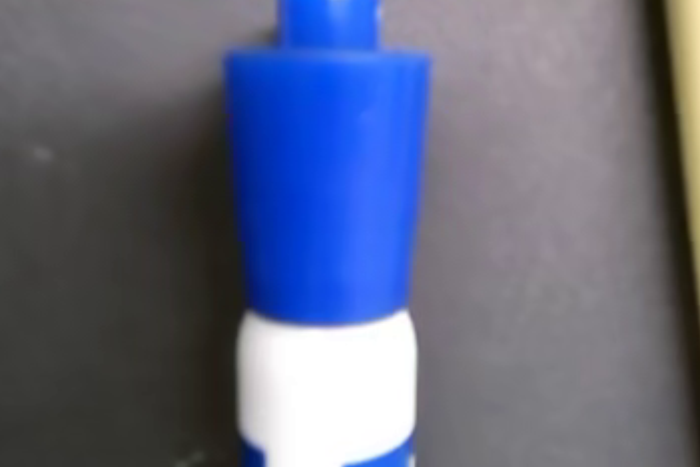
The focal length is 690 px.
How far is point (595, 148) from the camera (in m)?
0.070
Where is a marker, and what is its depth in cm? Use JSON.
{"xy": [328, 108], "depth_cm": 5.0}
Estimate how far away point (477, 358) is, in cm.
7.6
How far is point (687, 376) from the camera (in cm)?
7.7
